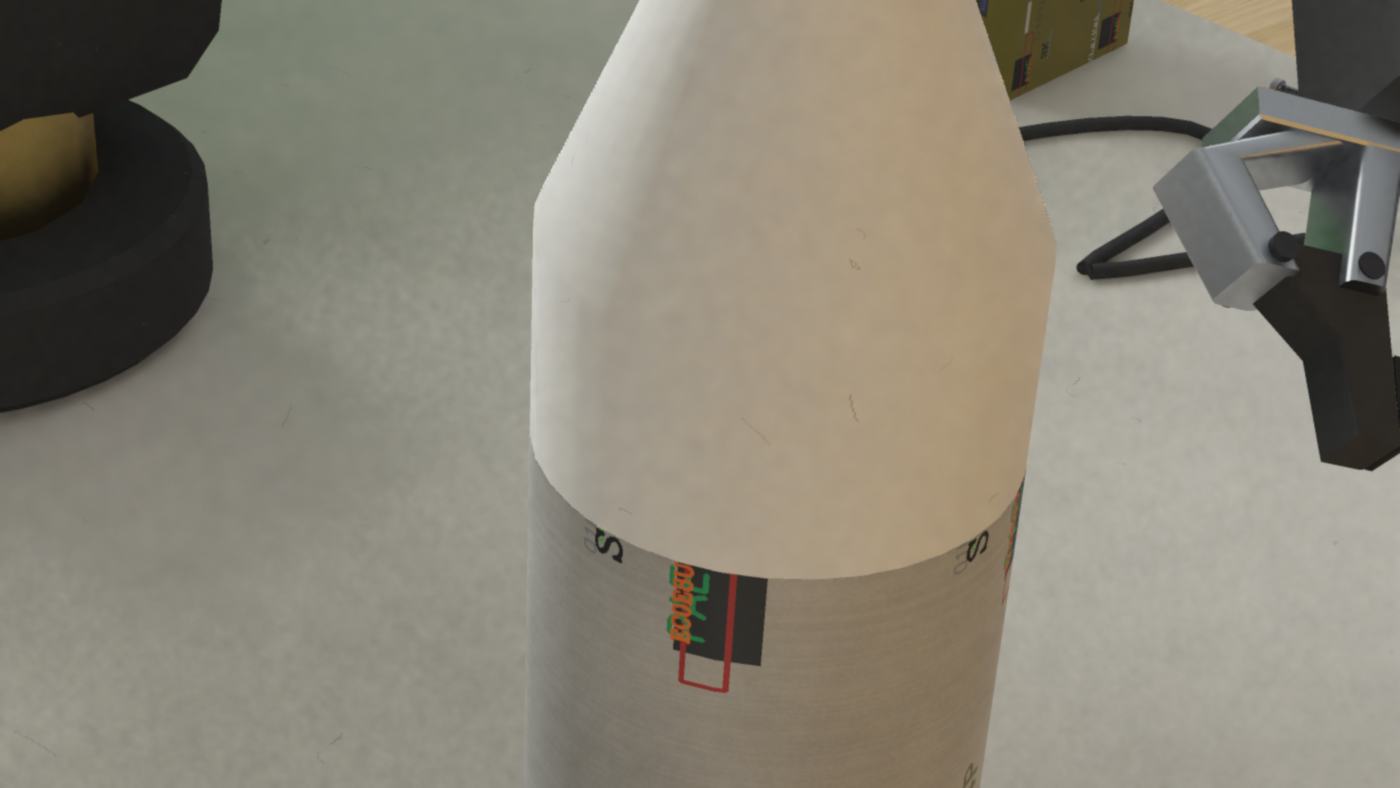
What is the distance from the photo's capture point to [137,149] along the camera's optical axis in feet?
2.282

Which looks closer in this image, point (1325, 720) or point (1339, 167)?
point (1339, 167)

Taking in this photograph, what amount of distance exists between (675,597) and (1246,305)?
3.99 inches

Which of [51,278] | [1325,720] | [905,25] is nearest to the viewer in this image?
[905,25]

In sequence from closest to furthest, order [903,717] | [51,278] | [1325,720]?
1. [903,717]
2. [1325,720]
3. [51,278]

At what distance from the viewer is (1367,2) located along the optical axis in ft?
1.309

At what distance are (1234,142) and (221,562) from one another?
0.302m

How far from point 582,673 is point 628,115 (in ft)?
0.289

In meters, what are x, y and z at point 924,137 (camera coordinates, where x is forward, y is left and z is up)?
(0.328, -0.030, 0.034)

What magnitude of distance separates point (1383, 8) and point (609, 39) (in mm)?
489

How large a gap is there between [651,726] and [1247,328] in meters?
0.388

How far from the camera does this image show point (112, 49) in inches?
25.10

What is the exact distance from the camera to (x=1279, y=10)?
8.584ft

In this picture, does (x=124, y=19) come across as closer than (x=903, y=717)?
No

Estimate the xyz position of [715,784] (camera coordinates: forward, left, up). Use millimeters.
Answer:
(368, -2, -58)

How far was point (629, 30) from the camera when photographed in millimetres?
342

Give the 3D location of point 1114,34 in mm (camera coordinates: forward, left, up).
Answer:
(866, -145, 126)

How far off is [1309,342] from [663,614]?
0.353 feet

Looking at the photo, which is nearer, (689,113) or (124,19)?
(689,113)

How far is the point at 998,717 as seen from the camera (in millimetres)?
559

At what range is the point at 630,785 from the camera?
375mm

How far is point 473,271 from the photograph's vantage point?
2.354ft

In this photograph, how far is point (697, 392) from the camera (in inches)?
13.14
